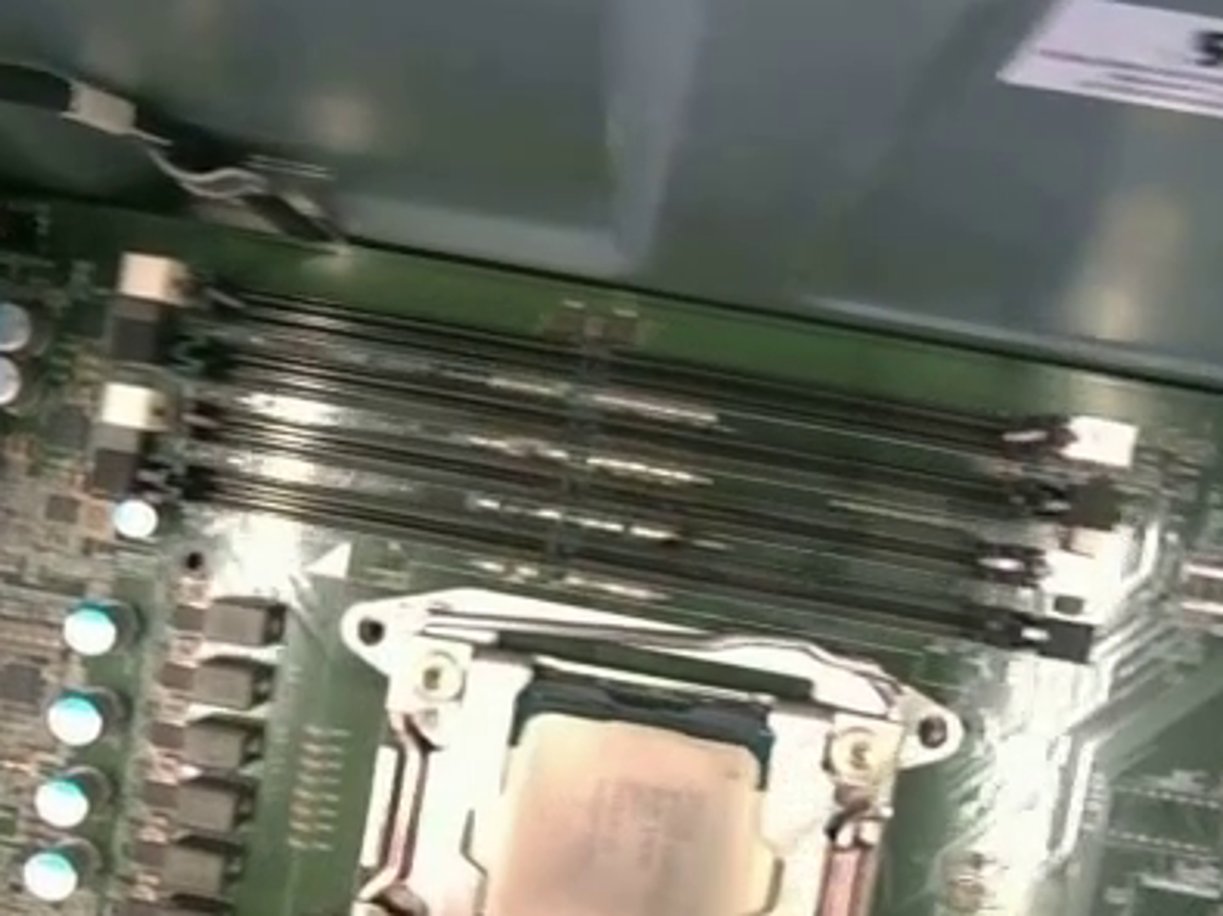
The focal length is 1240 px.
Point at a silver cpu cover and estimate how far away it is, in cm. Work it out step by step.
Pixel: (616, 793)
Opposite edges: (369, 802), (872, 885)
Apparent size = √((872 − 369)² + (885 − 802)²) = 510 px
True size ≈ 8.3 cm
Depth = focal length × true size ÷ apparent size = 1240 × 8.3 ÷ 510 = 20.2 cm
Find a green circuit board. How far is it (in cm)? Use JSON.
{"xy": [1159, 855], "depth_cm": 20.2}
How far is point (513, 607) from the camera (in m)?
0.20
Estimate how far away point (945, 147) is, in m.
0.12
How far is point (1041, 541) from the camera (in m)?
0.19
